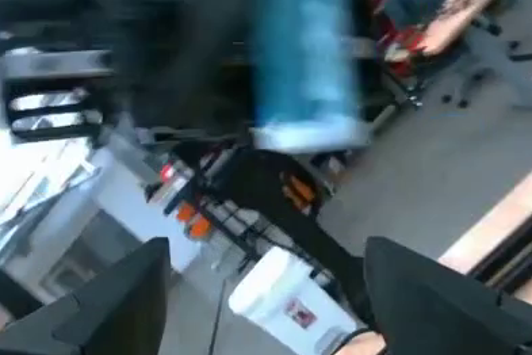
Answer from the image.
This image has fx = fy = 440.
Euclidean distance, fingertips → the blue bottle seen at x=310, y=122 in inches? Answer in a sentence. The straight-line distance between the gripper tips and the blue bottle is 1.5 inches.
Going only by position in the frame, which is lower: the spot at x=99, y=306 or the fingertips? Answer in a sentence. The spot at x=99, y=306 is lower in the frame.
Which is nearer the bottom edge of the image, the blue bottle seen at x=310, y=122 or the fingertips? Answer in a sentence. The fingertips are nearer the bottom of the image than the blue bottle seen at x=310, y=122.
